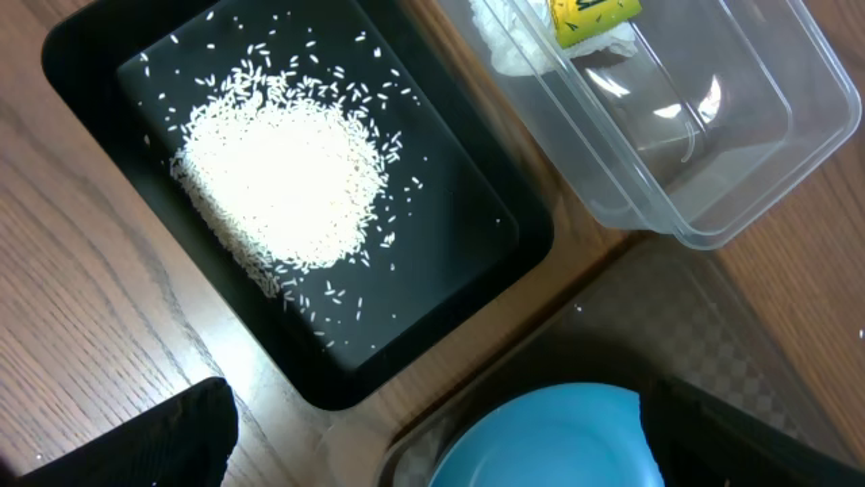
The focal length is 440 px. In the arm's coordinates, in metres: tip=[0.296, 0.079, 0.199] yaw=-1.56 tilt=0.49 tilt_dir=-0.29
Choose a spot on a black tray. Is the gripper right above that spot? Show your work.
Black tray: pixel (476, 236)
Where the gripper would land: (388, 296)
Gap right in the image ≈ 0.061 m
Gap up in the image ≈ 0.041 m
Image right, in the arm's axes = (cos(yaw), sin(yaw)) = (cos(-1.56), sin(-1.56)) = (0.011, -1.000)
Image up, in the arm's axes = (-sin(yaw), cos(yaw)) = (1.000, 0.011)
Move = gap right × image right + gap up × image up = 0.061 × (0.011, -1.000) + 0.041 × (1.000, 0.011) = (0.042, -0.061) m
Goal = tip + move = (0.296, 0.079) + (0.042, -0.061) = (0.338, 0.018) m
Length of the move = √(0.042² + (-0.061)²) = 0.074 m
Lined up (within 0.02 m)? 0.074 ≥ 0.02, so no
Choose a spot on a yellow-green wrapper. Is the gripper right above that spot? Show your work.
Yellow-green wrapper: pixel (577, 27)
Where the gripper would land: (388, 296)
Gap right in the image ≈ 0.115 m
Gap up in the image ≈ 0.172 m
Image right, in the arm's axes = (cos(yaw), sin(yaw)) = (cos(-1.56), sin(-1.56)) = (0.011, -1.000)
Image up, in the arm's axes = (-sin(yaw), cos(yaw)) = (1.000, 0.011)
Move = gap right × image right + gap up × image up = 0.115 × (0.011, -1.000) + 0.172 × (1.000, 0.011) = (0.173, -0.113) m
Goal = tip + move = (0.296, 0.079) + (0.173, -0.113) = (0.469, -0.034) m
Length of the move = √(0.173² + (-0.113)²) = 0.207 m
Lined up (within 0.02 m)? 0.207 ≥ 0.02, so no
